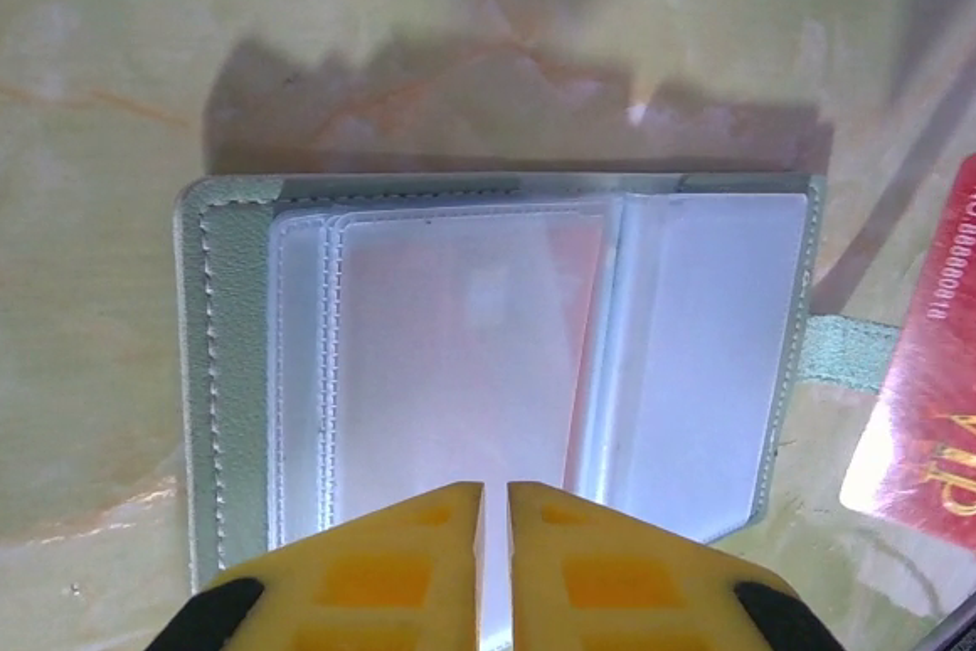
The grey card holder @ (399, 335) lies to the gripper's left.
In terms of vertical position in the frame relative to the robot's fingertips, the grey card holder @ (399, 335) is further up.
